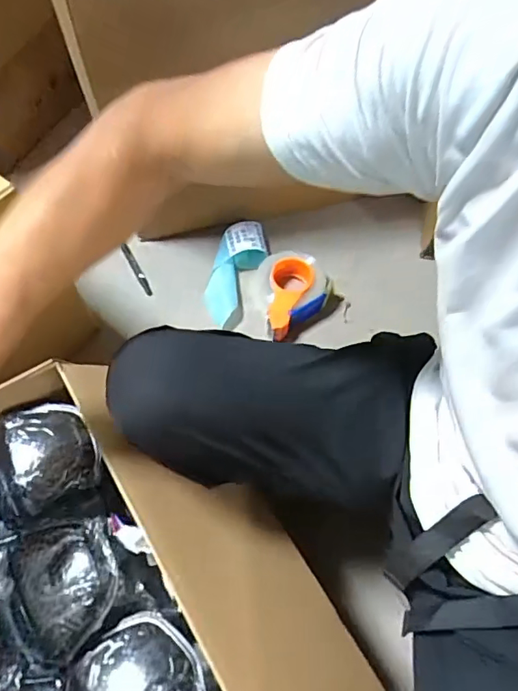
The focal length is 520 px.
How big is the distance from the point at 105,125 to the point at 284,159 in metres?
0.131

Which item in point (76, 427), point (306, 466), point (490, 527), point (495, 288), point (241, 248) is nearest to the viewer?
point (495, 288)

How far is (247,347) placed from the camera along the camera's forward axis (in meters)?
0.496

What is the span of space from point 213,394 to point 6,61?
0.917 meters

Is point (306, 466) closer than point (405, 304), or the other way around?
point (306, 466)

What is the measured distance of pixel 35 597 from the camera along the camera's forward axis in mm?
482

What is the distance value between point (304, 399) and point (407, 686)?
0.473 meters

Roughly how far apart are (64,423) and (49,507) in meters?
0.087

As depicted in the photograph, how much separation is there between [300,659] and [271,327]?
553 millimetres

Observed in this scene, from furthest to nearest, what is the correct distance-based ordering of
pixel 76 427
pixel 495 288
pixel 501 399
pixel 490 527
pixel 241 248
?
pixel 241 248
pixel 76 427
pixel 490 527
pixel 501 399
pixel 495 288

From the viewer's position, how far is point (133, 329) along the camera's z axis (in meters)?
0.998

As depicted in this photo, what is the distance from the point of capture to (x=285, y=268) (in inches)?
39.93

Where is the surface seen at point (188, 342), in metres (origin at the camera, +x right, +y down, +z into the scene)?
(-0.064, -0.003, 0.471)

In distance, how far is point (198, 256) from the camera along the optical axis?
3.489 feet

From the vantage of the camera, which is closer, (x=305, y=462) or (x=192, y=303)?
(x=305, y=462)

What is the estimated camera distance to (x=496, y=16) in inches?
11.05

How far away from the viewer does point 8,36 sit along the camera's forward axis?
3.078ft

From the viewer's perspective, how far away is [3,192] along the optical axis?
2.022 feet

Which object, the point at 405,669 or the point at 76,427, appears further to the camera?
the point at 405,669

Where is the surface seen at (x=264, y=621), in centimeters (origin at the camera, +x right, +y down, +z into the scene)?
(0.6, 28.4, 53.2)

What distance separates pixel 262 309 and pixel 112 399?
1.834ft

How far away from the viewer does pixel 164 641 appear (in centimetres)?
48.3

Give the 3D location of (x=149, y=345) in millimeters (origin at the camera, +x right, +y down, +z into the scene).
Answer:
(-97, 0, 457)
